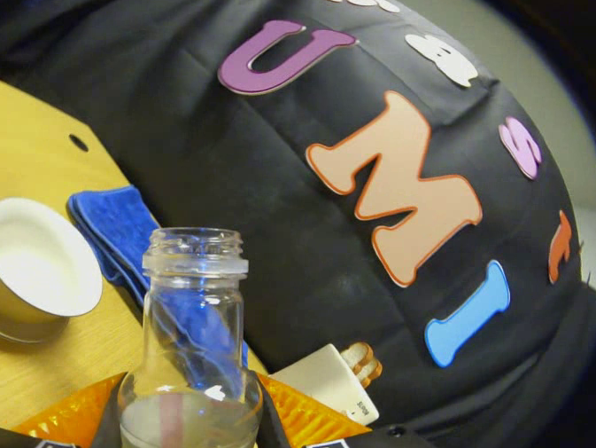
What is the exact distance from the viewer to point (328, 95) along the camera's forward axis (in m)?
0.544

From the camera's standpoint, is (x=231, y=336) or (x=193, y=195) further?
(x=193, y=195)

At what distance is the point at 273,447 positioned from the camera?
0.227 ft

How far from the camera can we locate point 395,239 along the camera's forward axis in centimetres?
55.4

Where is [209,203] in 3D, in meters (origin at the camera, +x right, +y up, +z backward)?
(-0.183, 0.050, -0.543)

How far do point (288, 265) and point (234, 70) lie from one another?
53.5 cm

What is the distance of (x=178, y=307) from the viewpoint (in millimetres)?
86

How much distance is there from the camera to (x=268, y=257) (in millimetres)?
546

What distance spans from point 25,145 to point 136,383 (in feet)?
1.358

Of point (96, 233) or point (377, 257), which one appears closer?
point (96, 233)

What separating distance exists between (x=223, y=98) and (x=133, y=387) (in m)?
0.636

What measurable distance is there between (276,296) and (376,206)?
0.307 meters

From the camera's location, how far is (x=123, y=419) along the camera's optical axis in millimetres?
62

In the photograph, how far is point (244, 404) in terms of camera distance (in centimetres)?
8.4

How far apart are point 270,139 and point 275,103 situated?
107 millimetres

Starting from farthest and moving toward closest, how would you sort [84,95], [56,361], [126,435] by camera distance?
[84,95] → [56,361] → [126,435]

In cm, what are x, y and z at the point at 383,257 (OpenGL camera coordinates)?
(19.2, -7.0, -55.4)

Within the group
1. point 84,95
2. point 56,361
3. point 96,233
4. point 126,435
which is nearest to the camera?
point 126,435

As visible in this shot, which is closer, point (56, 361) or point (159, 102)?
point (56, 361)

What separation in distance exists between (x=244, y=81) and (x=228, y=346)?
0.628m

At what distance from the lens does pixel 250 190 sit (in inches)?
21.45

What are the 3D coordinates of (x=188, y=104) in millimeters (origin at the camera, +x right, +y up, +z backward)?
(-229, 348, -560)

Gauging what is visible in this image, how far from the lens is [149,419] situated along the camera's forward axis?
63 millimetres
